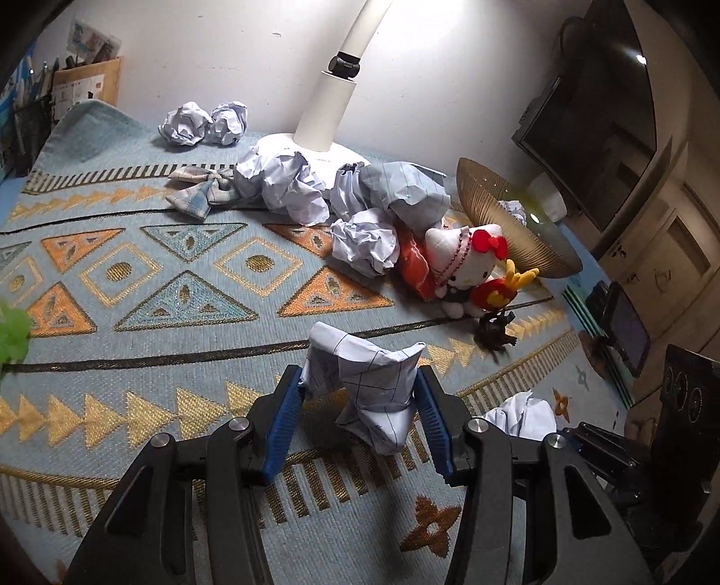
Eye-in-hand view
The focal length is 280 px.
| depth order the surface at [366, 360] vs the surface at [367, 320] - farther | the surface at [367, 320] |
| which farther the surface at [328, 280] vs the surface at [391, 358] | the surface at [328, 280] |
| distance from camera to the surface at [420, 292] | 20.9cm |
| the surface at [485, 434] depth estimate | 6.9cm |
| lens-to-surface at [470, 479] distance | 6.0cm |
| estimated 3D distance, the surface at [420, 292] to the surface at [328, 280] | 7.1cm |
